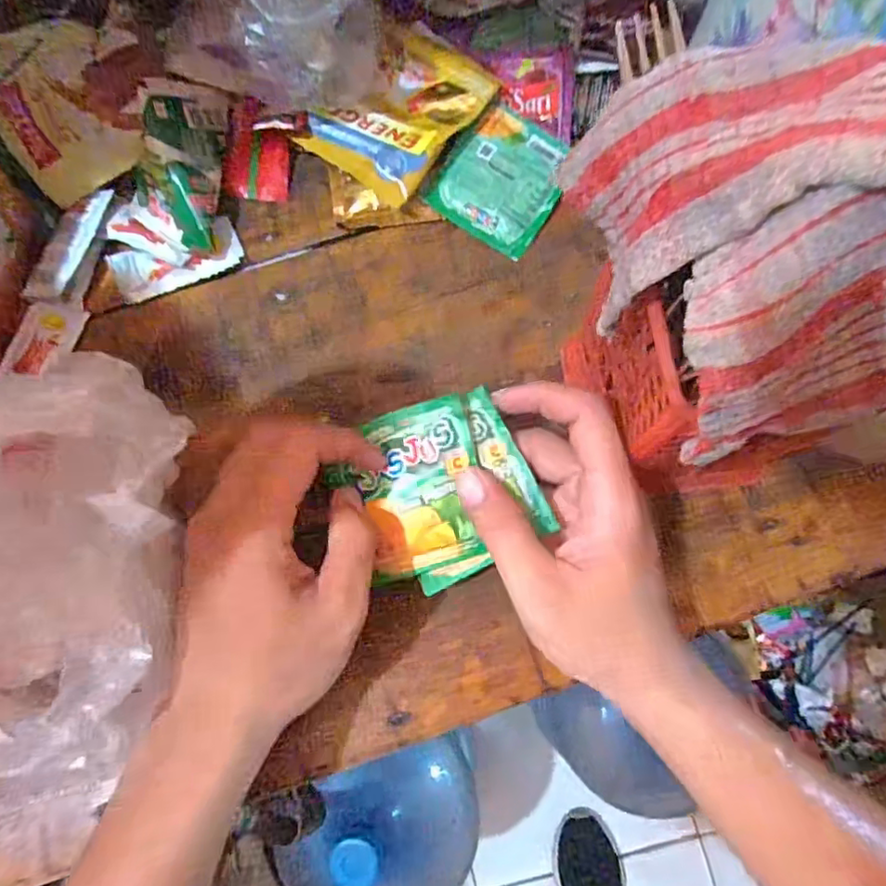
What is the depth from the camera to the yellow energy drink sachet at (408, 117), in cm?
36.5
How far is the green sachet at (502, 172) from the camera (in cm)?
36.9
